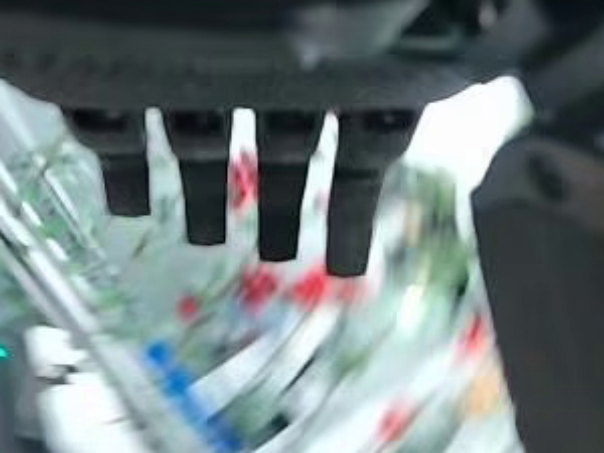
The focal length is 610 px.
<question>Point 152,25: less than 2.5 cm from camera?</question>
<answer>No</answer>
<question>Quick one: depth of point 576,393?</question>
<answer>Roughly 8.2 cm</answer>
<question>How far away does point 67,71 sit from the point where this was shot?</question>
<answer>Roughly 6.6 cm</answer>
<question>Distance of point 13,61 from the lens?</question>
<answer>Roughly 6.2 cm</answer>
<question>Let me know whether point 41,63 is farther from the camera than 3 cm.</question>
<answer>Yes</answer>
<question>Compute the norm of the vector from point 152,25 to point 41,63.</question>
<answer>Roughly 1.5 cm</answer>
